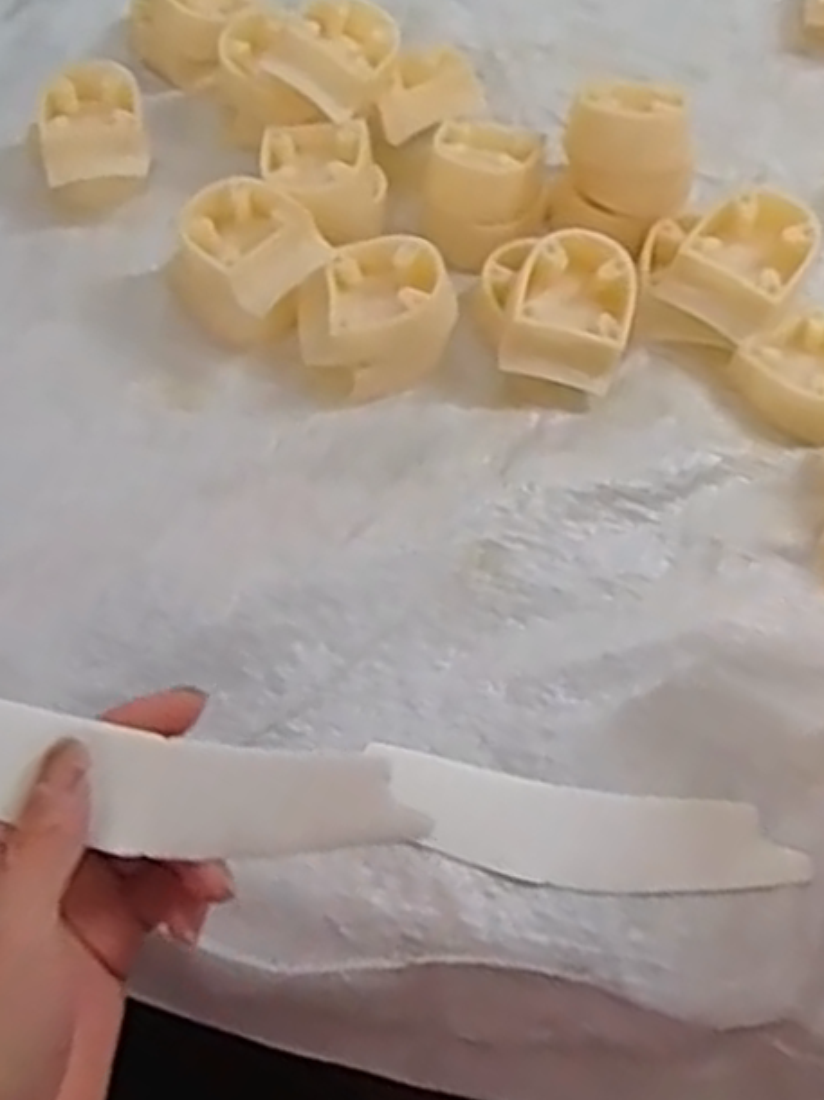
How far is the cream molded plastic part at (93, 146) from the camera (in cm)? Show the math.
Opposite edges: (92, 60), (92, 213)
Physical size ≈ 6.9 cm
Apparent size = 213 − 60 = 153 px
Focal length ≈ 1260 px
Distance = focal length × physical size / apparent size = 1260 × 6.9 / 153 = 56.8 cm
